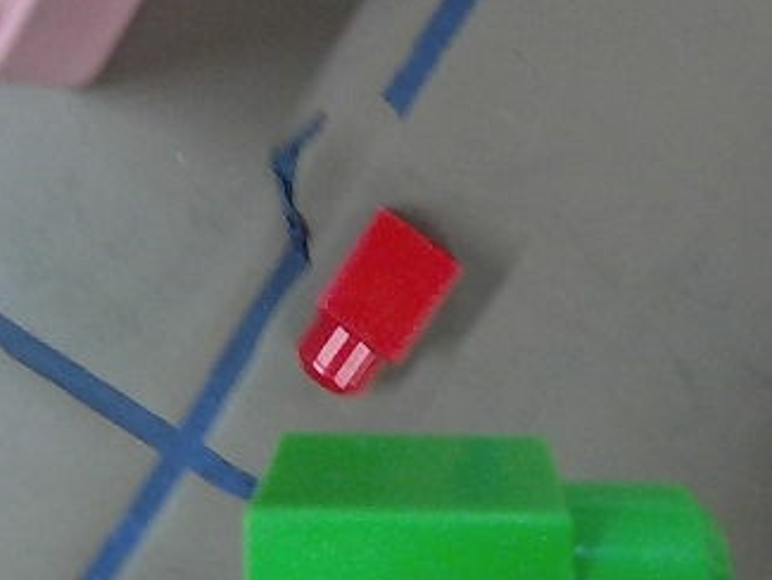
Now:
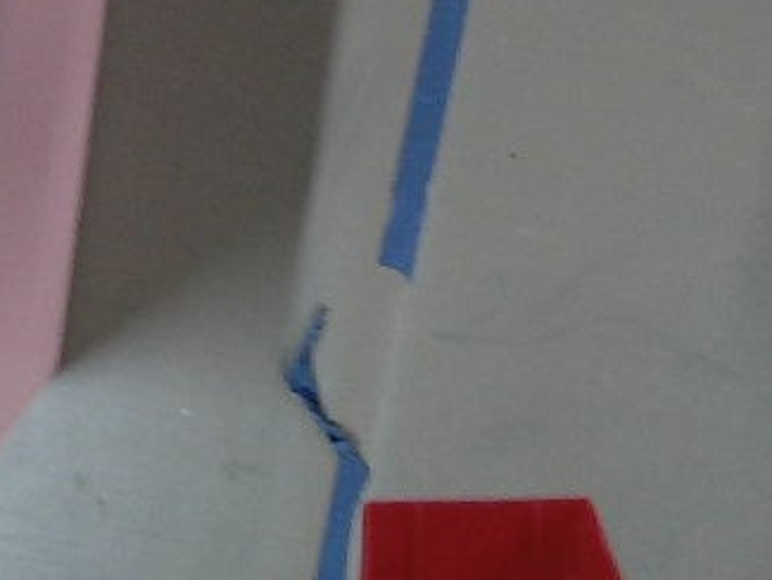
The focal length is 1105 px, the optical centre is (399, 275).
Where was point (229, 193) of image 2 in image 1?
out of view
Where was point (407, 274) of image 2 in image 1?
[401, 114]
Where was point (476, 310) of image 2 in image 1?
[443, 162]
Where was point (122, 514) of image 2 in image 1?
[93, 224]
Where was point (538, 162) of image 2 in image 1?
[533, 64]
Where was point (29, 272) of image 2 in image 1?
out of view
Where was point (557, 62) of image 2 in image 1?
out of view
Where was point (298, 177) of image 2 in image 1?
[346, 4]
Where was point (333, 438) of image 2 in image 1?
[291, 224]
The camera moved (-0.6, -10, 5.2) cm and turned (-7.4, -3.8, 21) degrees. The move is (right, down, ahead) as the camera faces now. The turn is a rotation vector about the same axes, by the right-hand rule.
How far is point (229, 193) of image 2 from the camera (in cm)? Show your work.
In image 1: out of view, so can't triangulate
Estimated depth ≈ 30.2 cm
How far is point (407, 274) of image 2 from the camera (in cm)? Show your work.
In image 1: (401, 114)
Lens distortion: small
With the camera's turn undone = (401, 114) rotated by (7.4, 3.8, -21) degrees = (388, -35)
Disparity in y = -35 − 274 = -309 px
Pixels from centre = -35 − 275 = -310 px
Depth = (focal length × move down − pixels from centre × move ahead) / disparity = (1105 × (-10) − (-310) × 5.2) / (-309) = (-11050 − (-1612)) / (-309) = -9438 / (-309) = 30.5 cm
